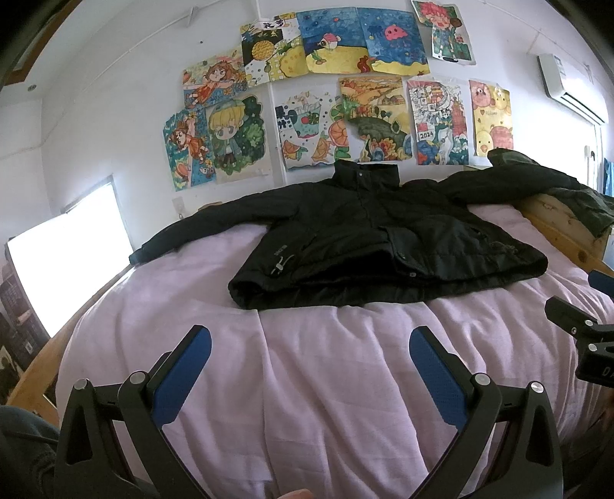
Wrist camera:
Question: how far away is the surface at column 354, row 74 from the camera in this shot
Answer: 690 millimeters

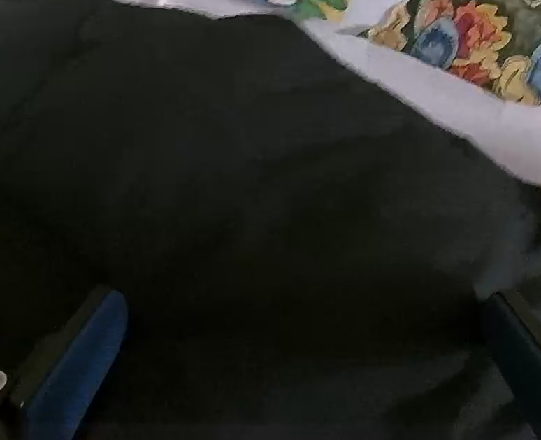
Question: how far away is the surface at column 498, row 133 from the camera in this shot
Answer: 432 millimeters

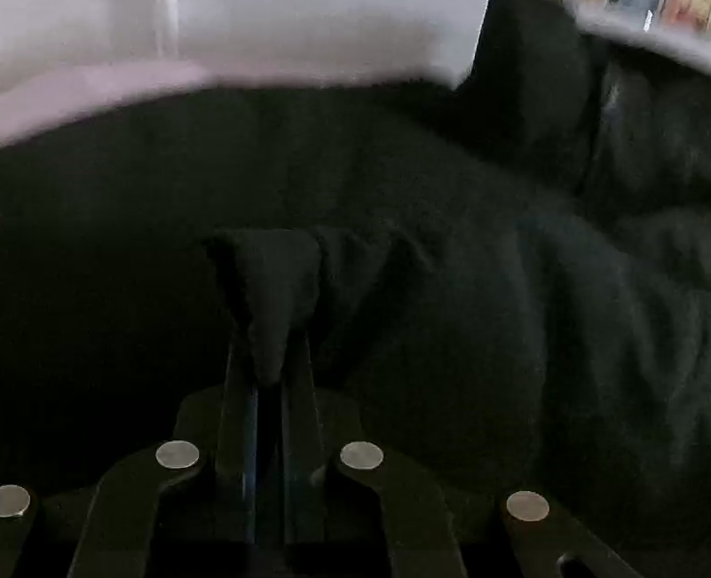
Question: how far away is the surface at column 147, row 10 from the camera in this shot
Answer: 334 millimeters

